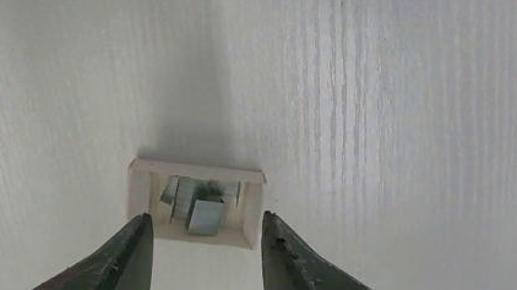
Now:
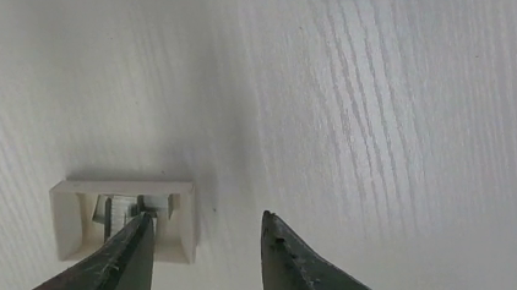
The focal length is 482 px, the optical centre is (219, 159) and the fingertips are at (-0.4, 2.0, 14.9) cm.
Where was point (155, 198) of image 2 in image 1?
[222, 183]
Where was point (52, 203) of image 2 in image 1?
[128, 179]
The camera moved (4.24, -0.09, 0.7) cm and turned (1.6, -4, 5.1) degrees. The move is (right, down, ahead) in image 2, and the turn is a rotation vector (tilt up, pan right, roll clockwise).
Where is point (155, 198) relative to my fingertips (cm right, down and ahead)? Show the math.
Match in image 1: (222, 183)
Lens distortion: small
Corrected for the turn = (222, 183) rotated by (-1.6, 4, -5.1) degrees = (258, 195)
Disparity in x = 258 - 155 = 103 px
Pixels from centre = 258 - 219 = 39 px
Depth = (focal length * move right - pixels from centre * move ahead) / disparity = (482 * 4.24 - 39 * 0.7) / 103 = (2043.68 - 27.3) / 103 = 2016.38 / 103 = 19.6 cm
Right of the camera = (x - centre x) * depth / focal length = (155 - 219) * 19.6 / 482 = -2.6 cm
Down from the camera = (y - centre y) * depth / focal length = (198 - 159) * 19.6 / 482 = 1.6 cm
Offset = (right, down, depth) - fingertips = (-2.6, 1.6, 19.6) - (-0.4, 2.0, 14.9) = (-2.2, -0.4, 4.7) cm
Would closing now pinch that exact spot? no
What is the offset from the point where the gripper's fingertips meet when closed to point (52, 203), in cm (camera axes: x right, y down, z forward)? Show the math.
Match in image 1: (128, 179)
Lens distortion: small
Corrected for the turn = (128, 179) rotated by (-1.6, 4, -5.1) degrees = (165, 199)
Disparity in x = 165 - 52 = 113 px
Pixels from centre = 165 - 219 = -54 px
Depth = (focal length * move right - pixels from centre * move ahead) / disparity = (482 * 4.24 - (-54) * 0.7) / 113 = (2043.68 - (-37.8)) / 113 = 2081.48 / 113 = 18.4 cm
Right of the camera = (x - centre x) * depth / focal length = (52 - 219) * 18.4 / 482 = -6.4 cm
Down from the camera = (y - centre y) * depth / focal length = (203 - 159) * 18.4 / 482 = 1.7 cm
Offset = (right, down, depth) - fingertips = (-6.4, 1.7, 18.4) - (-0.4, 2.0, 14.9) = (-6.0, -0.3, 3.5) cm
Would closing now pinch that exact spot? no
